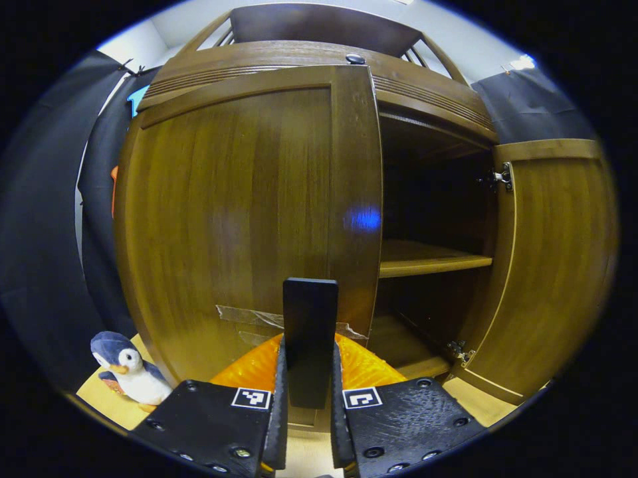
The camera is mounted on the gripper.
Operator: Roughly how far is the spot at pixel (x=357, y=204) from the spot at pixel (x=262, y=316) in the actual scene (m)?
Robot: 0.132 m.
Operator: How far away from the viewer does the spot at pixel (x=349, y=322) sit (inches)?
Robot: 6.1 in.
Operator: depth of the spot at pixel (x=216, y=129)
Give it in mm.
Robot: 145 mm.
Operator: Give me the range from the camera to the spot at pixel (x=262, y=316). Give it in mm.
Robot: 170 mm.
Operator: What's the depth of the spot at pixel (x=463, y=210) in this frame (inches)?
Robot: 12.5 in.
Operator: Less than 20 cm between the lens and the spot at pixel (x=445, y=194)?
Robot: Nope.
